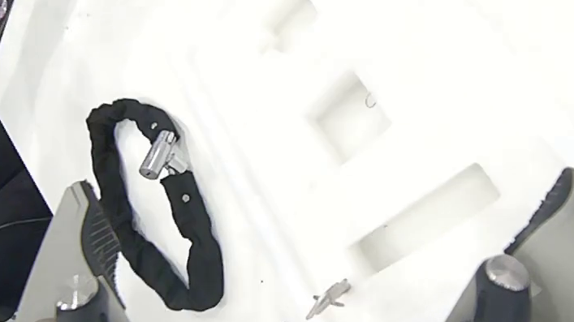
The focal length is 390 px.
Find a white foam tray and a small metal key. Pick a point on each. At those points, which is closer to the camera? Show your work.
White foam tray: at (418, 15), depth ≈ 23.8 cm
Small metal key: at (329, 298), depth ≈ 30.6 cm
Depths: 23.8 < 30.6
Closer: white foam tray
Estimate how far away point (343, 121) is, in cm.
26.6
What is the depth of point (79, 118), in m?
0.499
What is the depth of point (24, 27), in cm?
59.2
